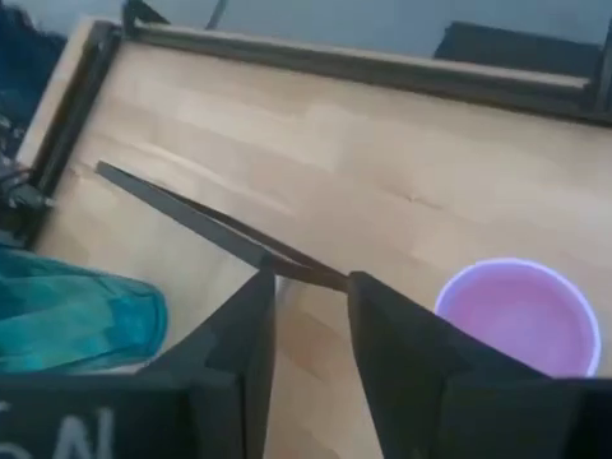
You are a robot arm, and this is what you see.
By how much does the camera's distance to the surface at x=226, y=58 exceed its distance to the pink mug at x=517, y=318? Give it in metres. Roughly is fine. 0.26 metres
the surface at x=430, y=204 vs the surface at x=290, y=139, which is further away The surface at x=290, y=139
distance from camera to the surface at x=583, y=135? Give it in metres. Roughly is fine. 0.36 metres
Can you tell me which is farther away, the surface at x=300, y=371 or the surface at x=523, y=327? The surface at x=300, y=371
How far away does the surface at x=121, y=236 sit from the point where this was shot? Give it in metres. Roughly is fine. 0.37 metres
